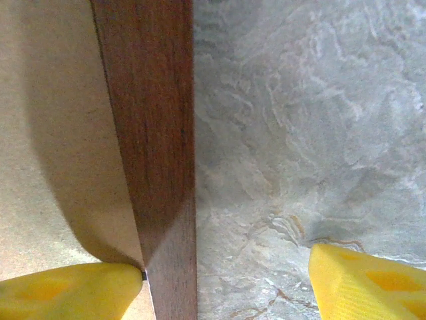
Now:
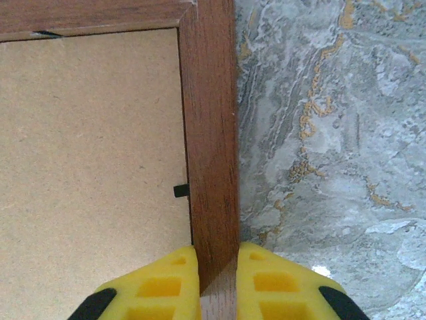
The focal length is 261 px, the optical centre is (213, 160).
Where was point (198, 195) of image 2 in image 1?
moved
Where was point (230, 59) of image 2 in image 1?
moved
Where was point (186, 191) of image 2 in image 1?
moved
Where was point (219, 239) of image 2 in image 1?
moved
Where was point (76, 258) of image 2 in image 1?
out of view
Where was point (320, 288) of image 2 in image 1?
on the gripper
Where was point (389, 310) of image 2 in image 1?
out of view
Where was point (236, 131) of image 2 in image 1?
moved
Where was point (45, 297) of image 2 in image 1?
out of view
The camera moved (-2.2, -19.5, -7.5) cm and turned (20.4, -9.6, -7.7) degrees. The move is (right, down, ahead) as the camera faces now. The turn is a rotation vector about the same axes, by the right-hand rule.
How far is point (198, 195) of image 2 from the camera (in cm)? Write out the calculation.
In image 1: it moved, so can't triangulate
Depth ≈ 8.6 cm
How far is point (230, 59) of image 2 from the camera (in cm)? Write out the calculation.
In image 1: it moved, so can't triangulate
Depth ≈ 7.6 cm
